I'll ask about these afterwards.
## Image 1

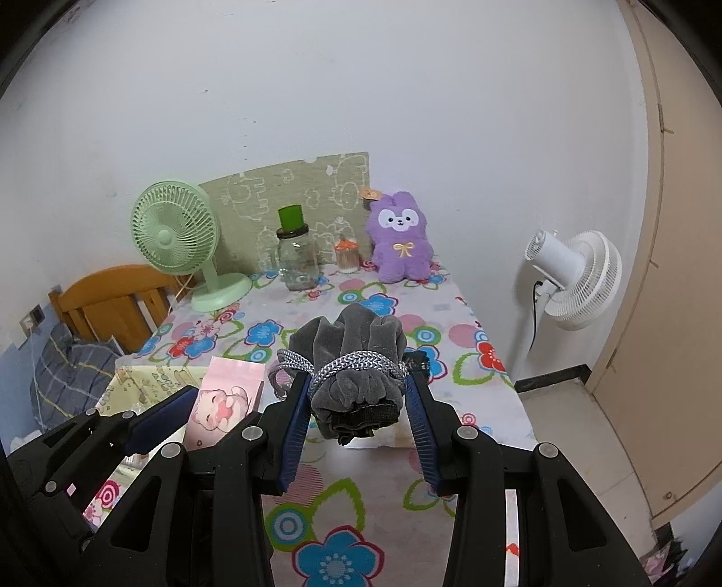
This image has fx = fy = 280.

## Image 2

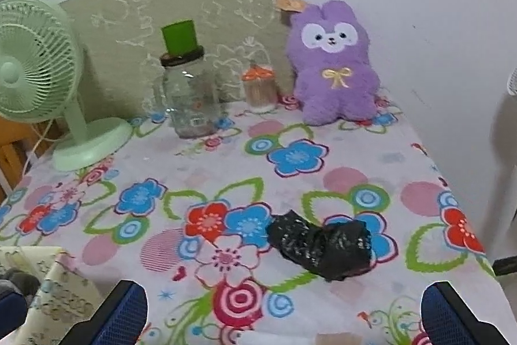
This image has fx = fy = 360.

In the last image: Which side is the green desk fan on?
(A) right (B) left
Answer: B
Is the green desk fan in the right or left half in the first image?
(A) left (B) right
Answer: A
